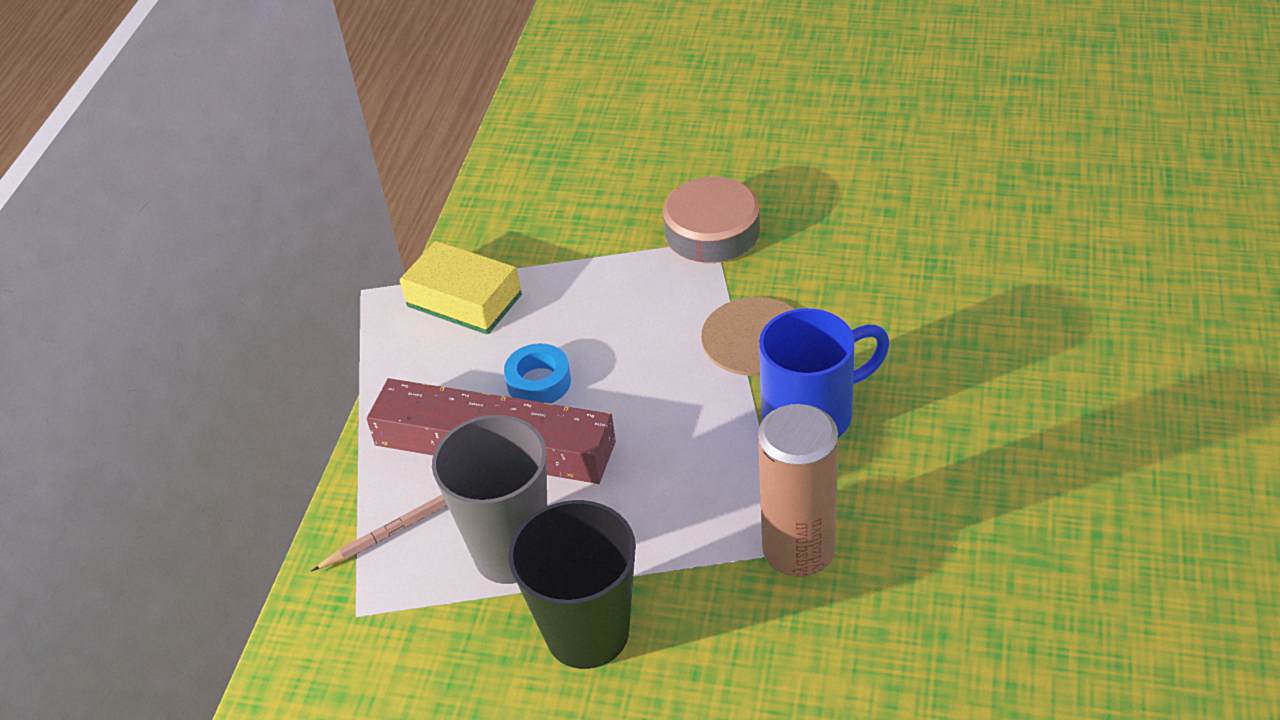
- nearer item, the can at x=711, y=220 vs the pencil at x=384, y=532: the pencil
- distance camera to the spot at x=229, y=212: 1.66 m
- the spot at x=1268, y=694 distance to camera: 0.99 m
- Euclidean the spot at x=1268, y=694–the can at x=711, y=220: 0.58 m
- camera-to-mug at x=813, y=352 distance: 1.19 m
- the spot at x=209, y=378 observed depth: 1.65 m
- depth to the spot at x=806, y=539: 1.05 m
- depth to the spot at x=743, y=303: 1.28 m
